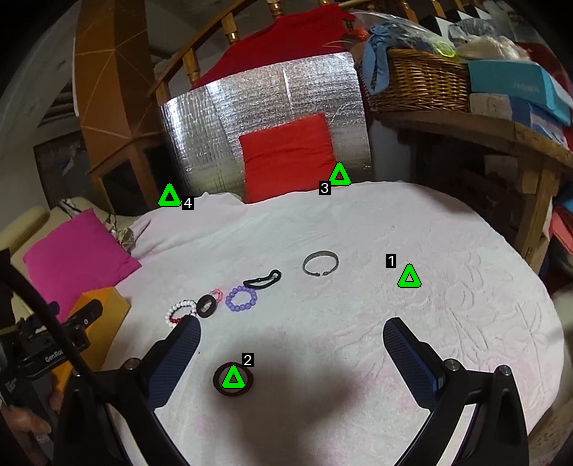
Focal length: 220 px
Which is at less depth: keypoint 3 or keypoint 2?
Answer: keypoint 2
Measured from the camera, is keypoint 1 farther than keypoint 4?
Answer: no
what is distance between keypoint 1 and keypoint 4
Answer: 113.3 cm
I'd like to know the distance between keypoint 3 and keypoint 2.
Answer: 81.8 cm
